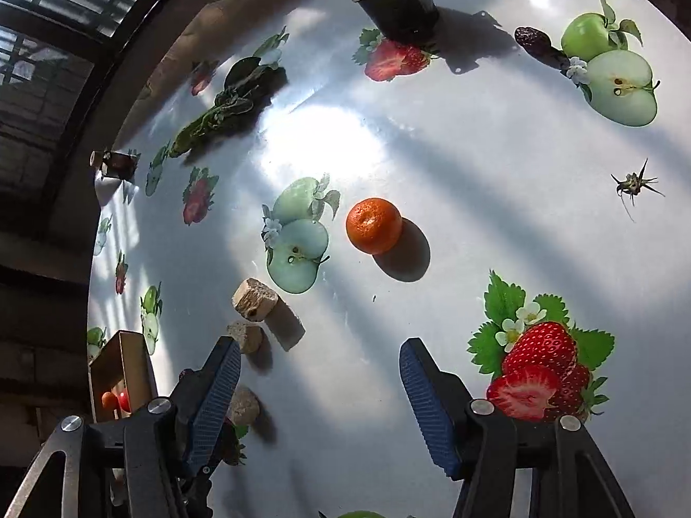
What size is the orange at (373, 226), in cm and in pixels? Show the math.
True size ~ 3.3 cm
Edges: (354, 245), (394, 206)
Apparent size = sqrt((394 - 354)**2 + (245 - 206)**2) = 56 px
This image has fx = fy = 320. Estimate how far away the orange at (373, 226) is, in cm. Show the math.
Distance from the camera = focal length * true size / apparent size = 320 * 3.3 / 56 = 18.9 cm
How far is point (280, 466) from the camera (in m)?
0.210
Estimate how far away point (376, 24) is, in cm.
21.8
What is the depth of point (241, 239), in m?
0.285
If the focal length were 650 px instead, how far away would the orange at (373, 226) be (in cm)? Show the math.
Distance from the camera = focal length * true size / apparent size = 650 * 3.3 / 56 = 38.3 cm
